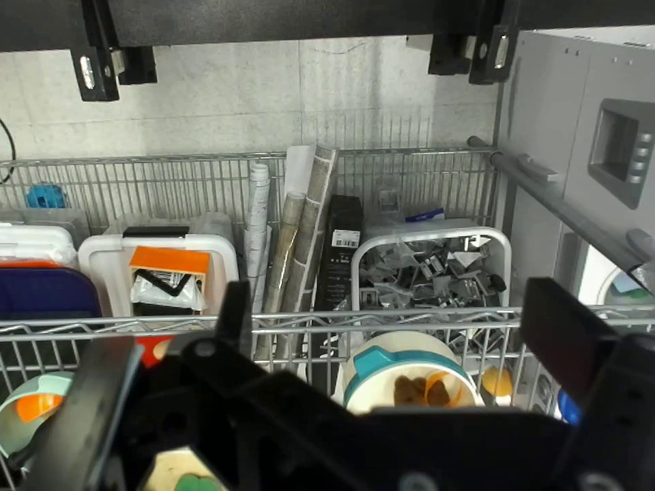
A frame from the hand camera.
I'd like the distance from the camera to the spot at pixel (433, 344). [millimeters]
488
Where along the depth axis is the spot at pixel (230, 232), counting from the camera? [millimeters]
1000
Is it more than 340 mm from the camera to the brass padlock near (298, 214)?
Not found
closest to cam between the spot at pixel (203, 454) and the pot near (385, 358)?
spot at pixel (203, 454)
